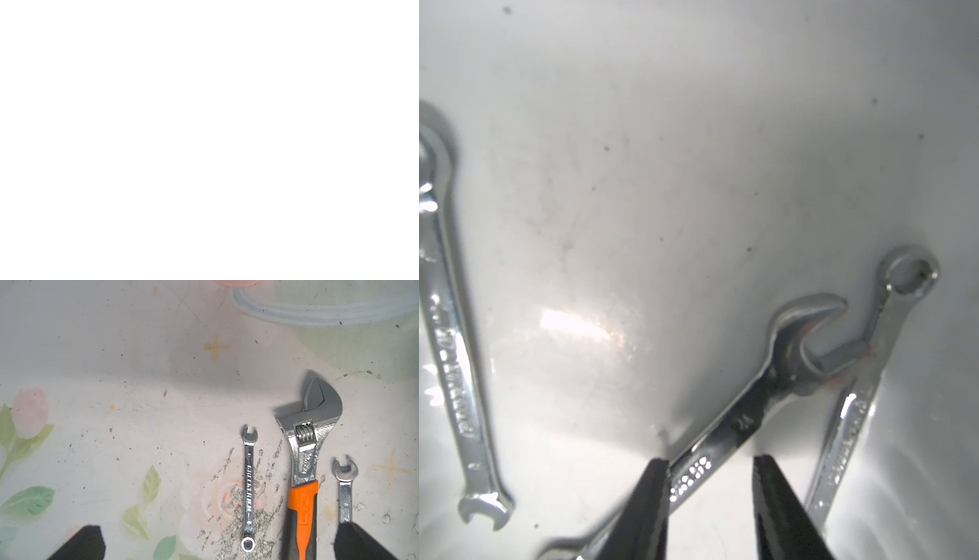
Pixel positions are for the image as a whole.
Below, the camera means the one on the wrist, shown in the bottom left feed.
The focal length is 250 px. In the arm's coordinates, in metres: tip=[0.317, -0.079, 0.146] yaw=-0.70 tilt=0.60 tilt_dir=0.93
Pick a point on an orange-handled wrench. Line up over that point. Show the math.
Orange-handled wrench: pixel (301, 509)
Spot straight below the gripper: (224, 462)
Offset right in the image ≈ 0.065 m
Offset up in the image ≈ -0.032 m
Image right, in the arm's axes = (cos(yaw), sin(yaw)) = (cos(-0.70), sin(-0.70)) = (0.765, -0.644)
Image up, in the arm's axes = (-sin(yaw), cos(yaw)) = (0.644, 0.765)
Move = offset right × image right + offset up × image up = 0.065 × (0.765, -0.644) + (-0.032) × (0.644, 0.765) = (0.029, -0.066) m
New position = tip + move = (0.317, -0.079) + (0.029, -0.066) = (0.346, -0.145) m
Distance to move = √(0.029² + (-0.066)²) = 0.072 m
Lined up before the move (within 0.02 m)? 0.072 ≥ 0.02, so no
